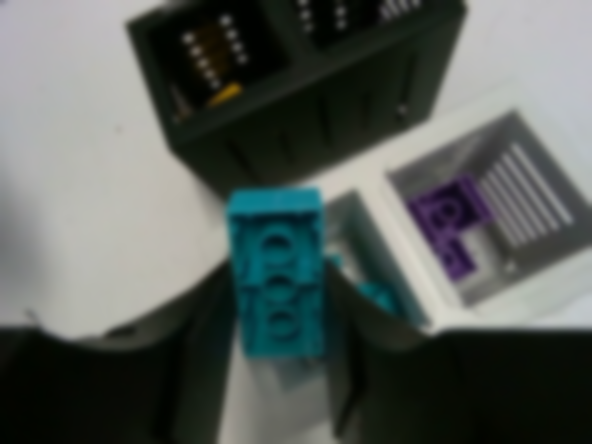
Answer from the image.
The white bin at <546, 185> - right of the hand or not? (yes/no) Yes
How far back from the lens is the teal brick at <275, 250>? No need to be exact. Around 13 centimeters
